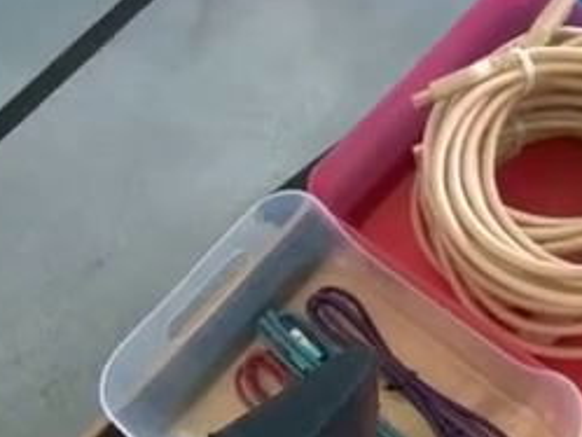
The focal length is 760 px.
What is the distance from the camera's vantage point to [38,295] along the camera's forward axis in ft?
5.211

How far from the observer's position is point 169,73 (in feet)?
5.790

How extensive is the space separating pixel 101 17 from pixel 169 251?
681mm

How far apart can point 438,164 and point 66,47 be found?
1.685 meters

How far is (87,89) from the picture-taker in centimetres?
181.5

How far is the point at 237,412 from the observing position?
1.385 feet

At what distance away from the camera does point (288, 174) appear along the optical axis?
1.539 m

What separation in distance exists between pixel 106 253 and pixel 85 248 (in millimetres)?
49

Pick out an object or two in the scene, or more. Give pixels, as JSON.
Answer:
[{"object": "clear bin", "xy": [489, 412]}]

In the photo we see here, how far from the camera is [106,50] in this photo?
185.9 centimetres

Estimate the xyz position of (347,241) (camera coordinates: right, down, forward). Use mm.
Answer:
(29, 12, 389)

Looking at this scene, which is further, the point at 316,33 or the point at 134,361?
the point at 316,33

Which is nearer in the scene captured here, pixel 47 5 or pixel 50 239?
pixel 50 239

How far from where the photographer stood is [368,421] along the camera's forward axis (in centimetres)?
9.7

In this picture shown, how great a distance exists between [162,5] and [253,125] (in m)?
0.444

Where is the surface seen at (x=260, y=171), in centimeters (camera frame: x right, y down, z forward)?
(-5.3, -9.2, 156.0)

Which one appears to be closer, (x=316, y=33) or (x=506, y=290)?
(x=506, y=290)

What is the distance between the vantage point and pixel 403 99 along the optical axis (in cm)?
42.2
